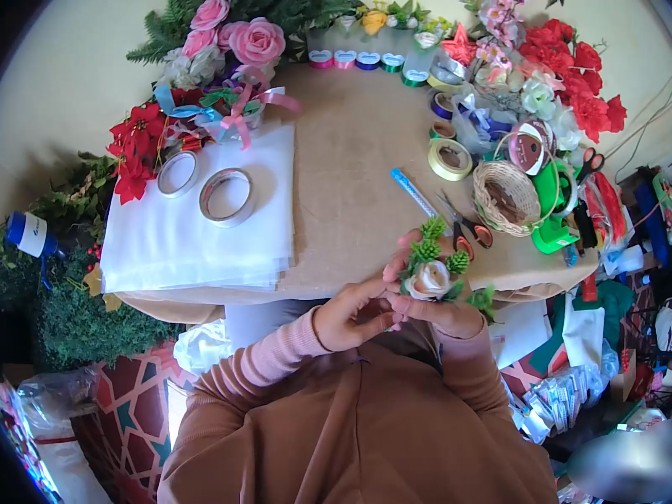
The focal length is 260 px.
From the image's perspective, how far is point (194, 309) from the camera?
60.6cm

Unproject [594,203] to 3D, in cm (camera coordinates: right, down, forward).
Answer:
(87.8, -17.0, 53.4)

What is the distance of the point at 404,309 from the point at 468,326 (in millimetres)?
75

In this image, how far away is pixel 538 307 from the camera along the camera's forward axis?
0.805 meters

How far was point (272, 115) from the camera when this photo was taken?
0.404 metres

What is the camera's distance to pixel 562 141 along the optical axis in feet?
1.154

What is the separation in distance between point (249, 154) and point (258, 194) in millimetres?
82

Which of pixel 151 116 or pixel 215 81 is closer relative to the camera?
pixel 151 116

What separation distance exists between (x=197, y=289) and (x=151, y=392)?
914 millimetres

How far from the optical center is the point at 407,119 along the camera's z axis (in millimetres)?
404

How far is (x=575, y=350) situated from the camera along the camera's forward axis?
0.732m

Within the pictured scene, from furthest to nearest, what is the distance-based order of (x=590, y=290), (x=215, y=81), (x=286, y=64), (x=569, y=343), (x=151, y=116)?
1. (x=569, y=343)
2. (x=590, y=290)
3. (x=286, y=64)
4. (x=215, y=81)
5. (x=151, y=116)

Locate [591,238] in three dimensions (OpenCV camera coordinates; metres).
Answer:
(0.531, -0.028, 0.338)

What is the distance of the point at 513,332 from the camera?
78.3cm

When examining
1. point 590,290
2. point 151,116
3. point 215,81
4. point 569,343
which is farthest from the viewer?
point 569,343

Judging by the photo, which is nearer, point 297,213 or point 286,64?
point 297,213

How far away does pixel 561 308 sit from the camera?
2.803 feet

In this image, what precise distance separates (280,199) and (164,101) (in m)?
0.266

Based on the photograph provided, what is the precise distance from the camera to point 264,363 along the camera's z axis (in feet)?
0.942

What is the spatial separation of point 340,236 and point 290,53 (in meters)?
0.445

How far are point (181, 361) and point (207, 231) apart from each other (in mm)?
577

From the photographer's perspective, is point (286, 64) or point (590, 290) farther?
point (590, 290)

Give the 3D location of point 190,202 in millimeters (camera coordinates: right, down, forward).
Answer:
(-229, -75, 352)
